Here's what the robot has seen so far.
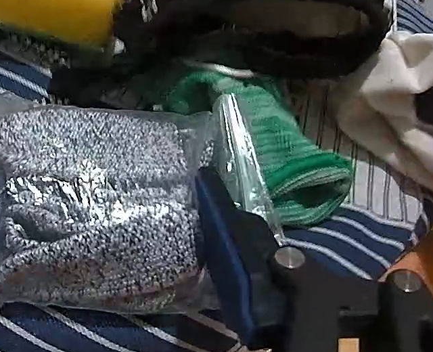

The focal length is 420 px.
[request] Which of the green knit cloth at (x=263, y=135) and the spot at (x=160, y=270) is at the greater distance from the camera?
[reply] The green knit cloth at (x=263, y=135).
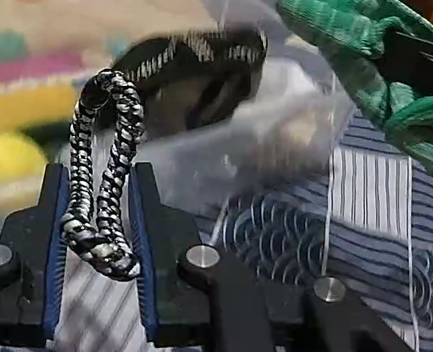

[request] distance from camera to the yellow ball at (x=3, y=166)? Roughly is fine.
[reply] 19 centimetres.
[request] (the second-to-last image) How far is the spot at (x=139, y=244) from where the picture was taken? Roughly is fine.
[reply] 11 centimetres.
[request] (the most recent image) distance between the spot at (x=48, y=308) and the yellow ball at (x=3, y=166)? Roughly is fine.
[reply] 15 centimetres.
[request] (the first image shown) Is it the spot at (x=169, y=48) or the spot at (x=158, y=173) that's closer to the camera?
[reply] The spot at (x=158, y=173).
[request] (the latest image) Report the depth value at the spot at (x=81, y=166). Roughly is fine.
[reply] 12 centimetres.
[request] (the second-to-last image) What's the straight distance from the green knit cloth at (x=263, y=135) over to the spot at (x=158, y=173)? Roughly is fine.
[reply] 5 centimetres.
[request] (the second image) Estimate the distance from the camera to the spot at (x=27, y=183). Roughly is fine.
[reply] 16 centimetres.
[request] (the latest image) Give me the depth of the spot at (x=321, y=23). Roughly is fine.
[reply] 15 centimetres.
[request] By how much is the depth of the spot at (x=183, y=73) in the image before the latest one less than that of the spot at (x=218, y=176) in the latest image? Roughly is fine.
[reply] 10 centimetres.
